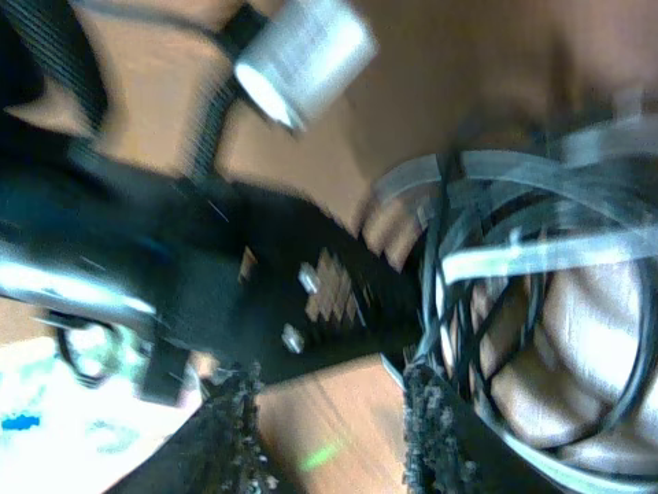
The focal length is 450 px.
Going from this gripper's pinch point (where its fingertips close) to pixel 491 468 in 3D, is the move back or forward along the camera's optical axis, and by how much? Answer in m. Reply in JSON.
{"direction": "back", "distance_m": 0.036}

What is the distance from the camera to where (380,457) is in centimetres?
27.4

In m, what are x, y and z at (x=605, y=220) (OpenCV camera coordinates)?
(0.083, -0.008, 0.134)

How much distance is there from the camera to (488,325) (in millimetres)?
180

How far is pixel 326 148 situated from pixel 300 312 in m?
0.14

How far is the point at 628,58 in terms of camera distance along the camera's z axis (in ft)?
0.40

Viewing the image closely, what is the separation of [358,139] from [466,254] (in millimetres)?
101

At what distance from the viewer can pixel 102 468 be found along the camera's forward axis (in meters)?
0.93

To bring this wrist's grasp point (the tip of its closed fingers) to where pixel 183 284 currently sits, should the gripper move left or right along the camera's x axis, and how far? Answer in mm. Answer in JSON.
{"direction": "left", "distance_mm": 35}

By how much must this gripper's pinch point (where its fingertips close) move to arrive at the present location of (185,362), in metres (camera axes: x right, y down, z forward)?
(-0.036, -0.004, 0.022)

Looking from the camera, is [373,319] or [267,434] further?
[267,434]

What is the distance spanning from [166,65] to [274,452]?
0.43 m

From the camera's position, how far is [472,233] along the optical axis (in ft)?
0.52

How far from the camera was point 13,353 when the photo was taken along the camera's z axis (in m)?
0.79

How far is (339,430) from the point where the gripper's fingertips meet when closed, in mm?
238

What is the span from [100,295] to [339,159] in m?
0.16

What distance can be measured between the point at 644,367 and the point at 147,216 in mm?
157

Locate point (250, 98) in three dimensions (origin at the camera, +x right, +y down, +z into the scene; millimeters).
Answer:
(-24, -46, 136)

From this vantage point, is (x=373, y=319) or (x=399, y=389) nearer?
(x=373, y=319)

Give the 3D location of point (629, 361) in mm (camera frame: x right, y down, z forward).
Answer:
(93, 35, 138)

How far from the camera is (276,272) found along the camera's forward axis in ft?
0.44

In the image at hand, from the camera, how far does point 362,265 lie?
5.97 inches

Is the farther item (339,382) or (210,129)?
(339,382)

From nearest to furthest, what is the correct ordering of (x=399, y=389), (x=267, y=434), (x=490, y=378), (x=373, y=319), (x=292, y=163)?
(x=373, y=319) → (x=490, y=378) → (x=399, y=389) → (x=292, y=163) → (x=267, y=434)

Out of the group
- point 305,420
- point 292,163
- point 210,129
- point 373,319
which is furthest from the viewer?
point 305,420

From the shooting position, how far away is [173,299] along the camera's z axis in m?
0.11

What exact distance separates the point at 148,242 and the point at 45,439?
0.95 meters
